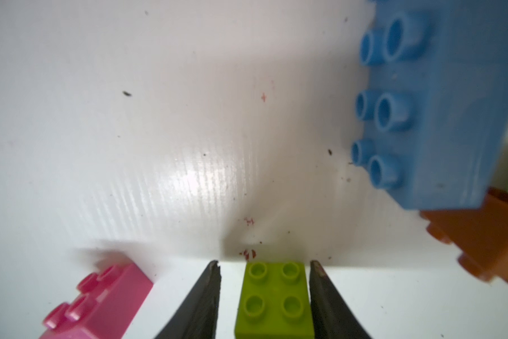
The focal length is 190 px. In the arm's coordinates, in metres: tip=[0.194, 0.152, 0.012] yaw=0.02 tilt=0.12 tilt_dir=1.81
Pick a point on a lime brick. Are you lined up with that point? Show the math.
Lime brick: pixel (274, 299)
Where the gripper would land: (263, 275)
Gap right in the image ≈ 0.004 m
Gap up in the image ≈ 0.007 m (measured in the arm's xy plane; from this camera angle, the point appears below the landing spot)
Image right, in the arm's axes = (cos(yaw), sin(yaw)) = (cos(0.02), sin(0.02)) = (1.000, 0.020)
Image up, in the arm's axes = (-sin(yaw), cos(yaw)) = (-0.020, 1.000)
Move = gap right × image right + gap up × image up = 0.004 × (1.000, 0.020) + 0.007 × (-0.020, 1.000) = (0.004, 0.007) m
Target = tip + move = (0.194, 0.152) + (0.004, 0.007) = (0.198, 0.159) m
Length of the move = √(0.004² + 0.007²) = 0.008 m
Lined up (within 0.02 m)? 0.008 < 0.02, so yes
